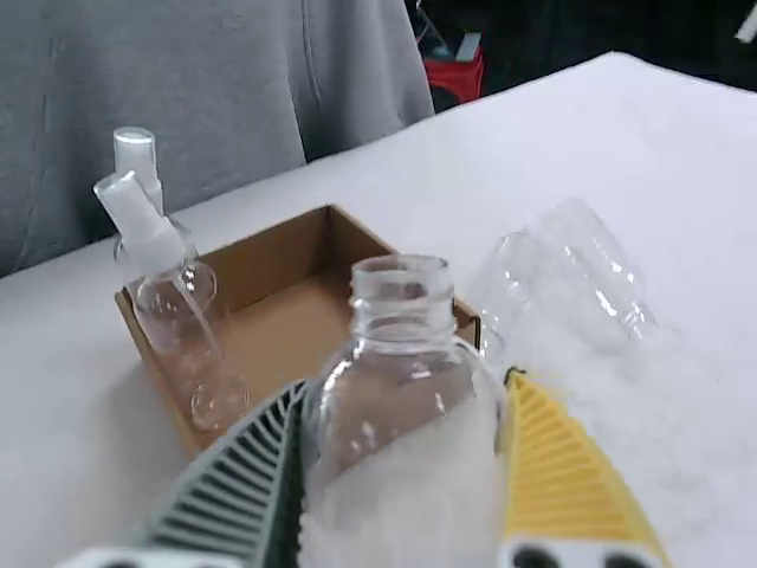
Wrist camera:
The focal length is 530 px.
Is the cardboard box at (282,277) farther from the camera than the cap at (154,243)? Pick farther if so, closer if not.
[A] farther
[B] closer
[A]
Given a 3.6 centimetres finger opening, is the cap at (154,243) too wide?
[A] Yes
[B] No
[B]
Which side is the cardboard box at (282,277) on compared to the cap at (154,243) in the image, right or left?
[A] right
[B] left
[A]
